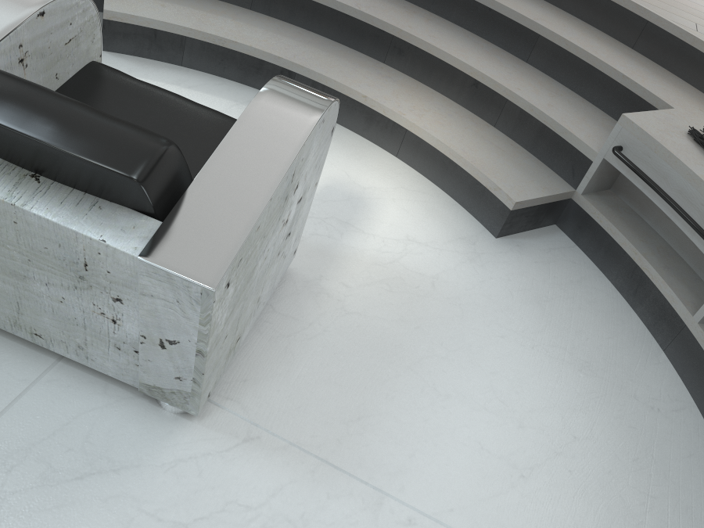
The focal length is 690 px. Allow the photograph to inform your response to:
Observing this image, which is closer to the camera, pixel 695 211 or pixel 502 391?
pixel 502 391

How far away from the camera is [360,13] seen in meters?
2.91

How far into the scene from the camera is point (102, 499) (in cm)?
144

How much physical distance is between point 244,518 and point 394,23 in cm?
214

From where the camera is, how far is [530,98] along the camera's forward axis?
8.95 ft

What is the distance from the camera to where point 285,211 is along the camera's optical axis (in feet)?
5.19

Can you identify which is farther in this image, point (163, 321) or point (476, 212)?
point (476, 212)

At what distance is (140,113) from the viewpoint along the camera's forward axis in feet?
5.71

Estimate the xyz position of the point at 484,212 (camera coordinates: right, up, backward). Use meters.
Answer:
(0.49, 0.19, -2.57)

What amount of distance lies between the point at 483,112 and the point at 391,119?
0.42 m

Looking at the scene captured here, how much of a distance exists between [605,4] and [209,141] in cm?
216

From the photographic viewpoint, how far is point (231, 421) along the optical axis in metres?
1.66

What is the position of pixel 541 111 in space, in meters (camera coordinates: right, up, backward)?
(0.74, 0.59, -2.67)

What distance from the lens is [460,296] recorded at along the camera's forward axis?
2.25 metres

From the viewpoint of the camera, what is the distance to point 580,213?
2645 mm

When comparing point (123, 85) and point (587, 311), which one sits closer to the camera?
point (123, 85)

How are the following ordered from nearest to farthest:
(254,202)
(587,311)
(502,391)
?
1. (254,202)
2. (502,391)
3. (587,311)

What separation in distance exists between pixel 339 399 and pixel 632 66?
6.46ft

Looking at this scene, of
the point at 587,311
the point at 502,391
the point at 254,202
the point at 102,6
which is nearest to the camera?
the point at 254,202

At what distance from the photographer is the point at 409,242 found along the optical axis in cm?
238

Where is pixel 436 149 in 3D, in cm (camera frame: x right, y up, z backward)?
(33, 44, -265)

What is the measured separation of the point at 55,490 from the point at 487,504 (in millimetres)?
974

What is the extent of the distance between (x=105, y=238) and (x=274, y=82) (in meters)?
0.56
